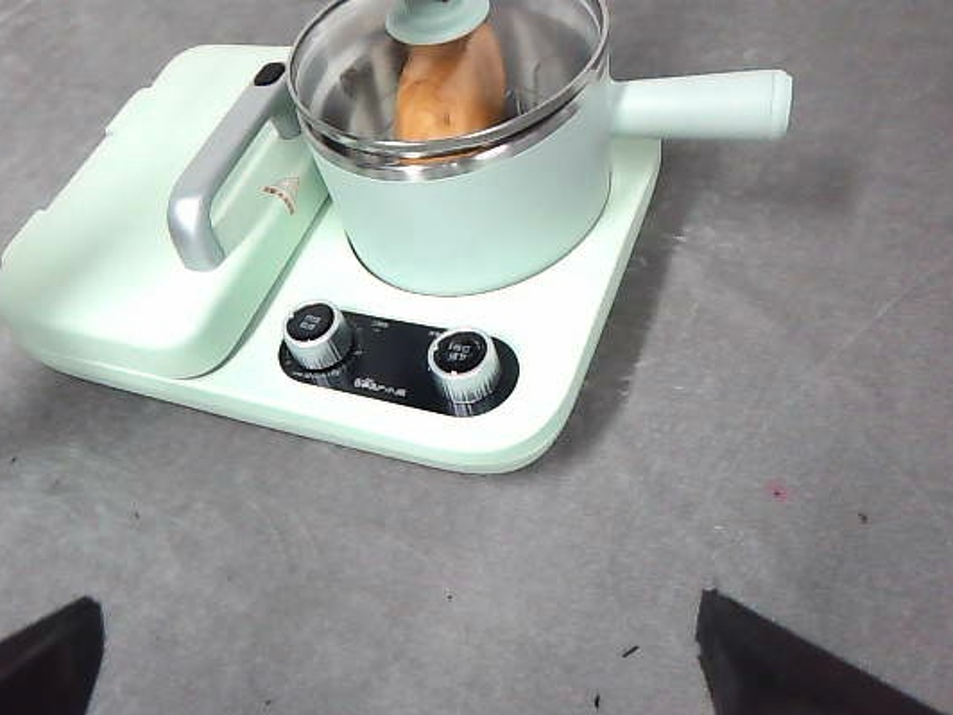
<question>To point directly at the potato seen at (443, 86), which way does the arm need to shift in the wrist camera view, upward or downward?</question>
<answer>up</answer>
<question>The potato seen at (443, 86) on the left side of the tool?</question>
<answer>nope</answer>
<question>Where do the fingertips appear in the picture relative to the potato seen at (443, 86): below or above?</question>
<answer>below</answer>
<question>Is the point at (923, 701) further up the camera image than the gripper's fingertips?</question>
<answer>nope</answer>
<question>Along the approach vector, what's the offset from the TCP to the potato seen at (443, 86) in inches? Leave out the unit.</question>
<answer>12.7</answer>
